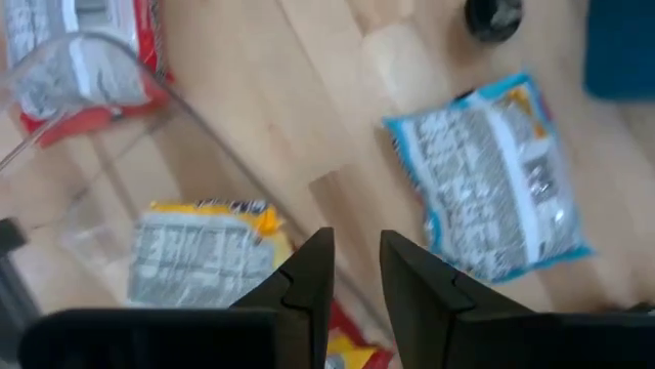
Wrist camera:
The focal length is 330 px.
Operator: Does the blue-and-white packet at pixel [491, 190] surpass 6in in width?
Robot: No
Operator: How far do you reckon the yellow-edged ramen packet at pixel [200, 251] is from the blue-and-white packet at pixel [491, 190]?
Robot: 18.2cm
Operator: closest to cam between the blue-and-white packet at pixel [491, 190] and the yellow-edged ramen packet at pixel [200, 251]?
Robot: The yellow-edged ramen packet
